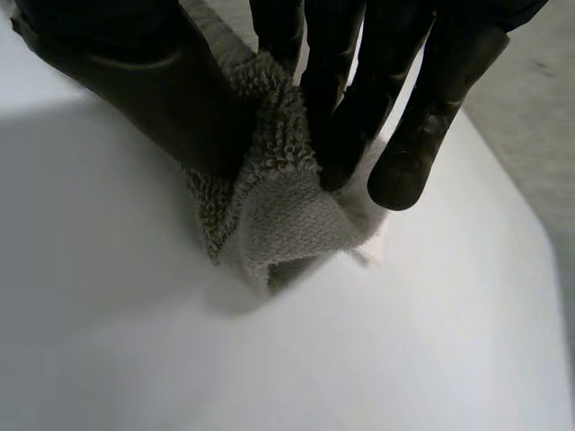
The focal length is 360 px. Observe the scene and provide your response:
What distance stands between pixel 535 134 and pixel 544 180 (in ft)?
0.239

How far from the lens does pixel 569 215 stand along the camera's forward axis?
1.744ft

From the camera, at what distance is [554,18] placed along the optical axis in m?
0.453

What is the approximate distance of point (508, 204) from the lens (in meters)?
0.496

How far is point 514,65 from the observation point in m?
0.494

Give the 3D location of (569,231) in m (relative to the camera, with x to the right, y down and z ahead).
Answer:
(0.439, 0.029, 0.540)

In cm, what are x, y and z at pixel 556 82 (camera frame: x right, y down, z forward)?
(37.1, -17.8, 47.7)

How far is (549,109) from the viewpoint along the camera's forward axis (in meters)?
0.493

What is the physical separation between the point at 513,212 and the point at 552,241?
0.418ft

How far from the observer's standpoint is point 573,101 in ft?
1.562

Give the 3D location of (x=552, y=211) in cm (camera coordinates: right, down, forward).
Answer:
(41.4, -0.2, 54.2)

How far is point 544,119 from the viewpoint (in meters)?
0.501

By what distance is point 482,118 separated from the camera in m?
0.542

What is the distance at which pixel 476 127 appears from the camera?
0.551 metres
